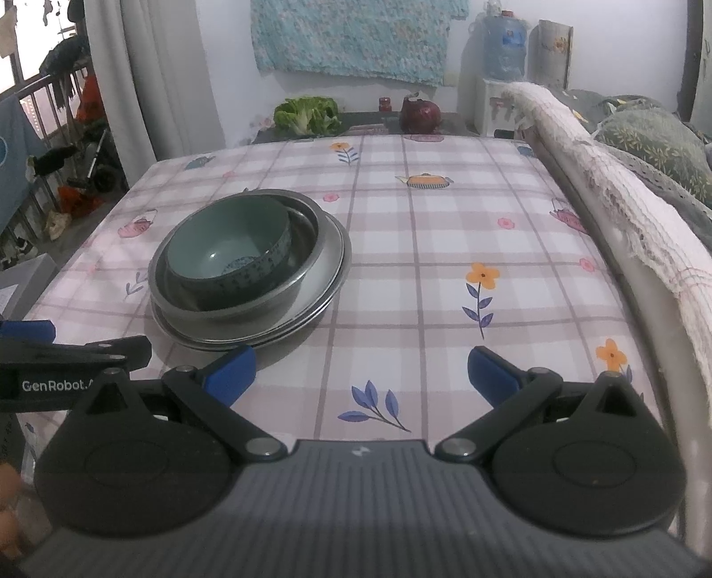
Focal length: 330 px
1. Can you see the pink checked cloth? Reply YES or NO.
YES
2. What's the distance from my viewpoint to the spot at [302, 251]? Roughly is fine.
263 millimeters, roughly.
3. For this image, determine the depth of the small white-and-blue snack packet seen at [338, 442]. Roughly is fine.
The camera can't see the small white-and-blue snack packet from here.
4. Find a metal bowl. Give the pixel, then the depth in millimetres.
[307, 227], 286 millimeters
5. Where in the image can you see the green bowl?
[232, 249]
